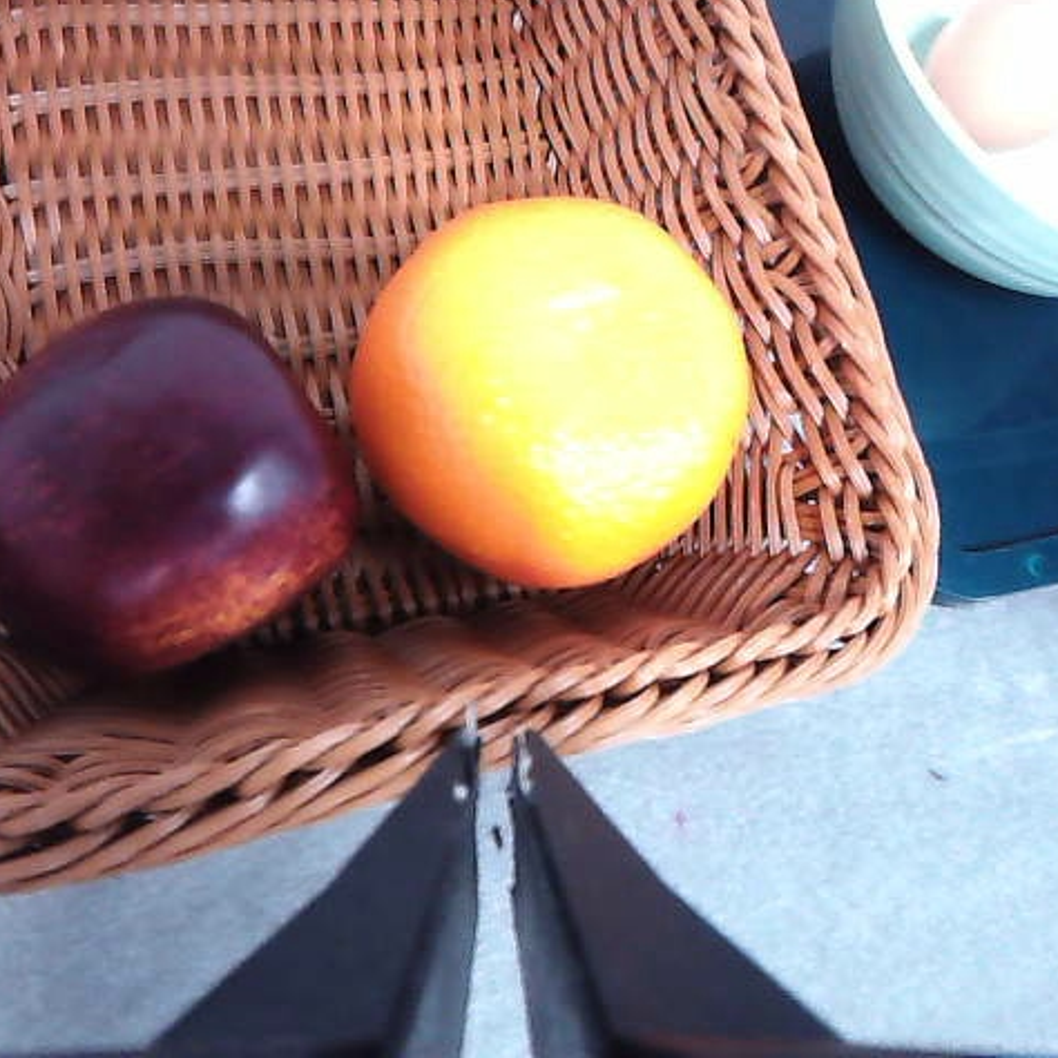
Starting at the egg seen at (1016, 65) in the picture, which direction, left or right, leads horizontally to the apple? Answer: Left.
The egg seen at (1016, 65) should sit in the middle of the final image. Trimming is not allowed, only adding canvas: which side, left or right? Answer: Right.
If I nudge the orange seen at (550, 389) away from the apple, which way does it travel in the photo, right or left? Answer: Right.
Reading the image from its top edge downward, does the apple come before the egg seen at (1016, 65)? Answer: No.
If the camera's near clipping plane were pushed steadily outward, which of the egg seen at (1016, 65) or the apple would get clipped first? Answer: The apple.
